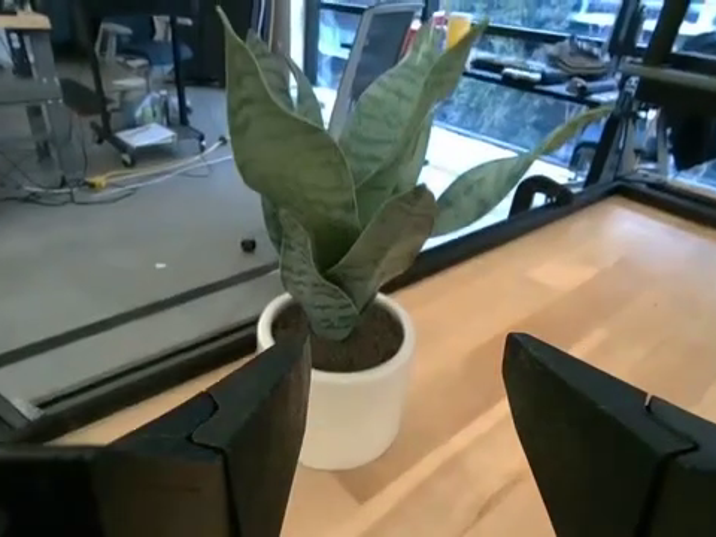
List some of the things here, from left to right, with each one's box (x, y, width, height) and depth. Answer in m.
green snake plant: [219, 9, 390, 331]; 0.211 m
white plant pot: [257, 294, 158, 176]; 0.264 m

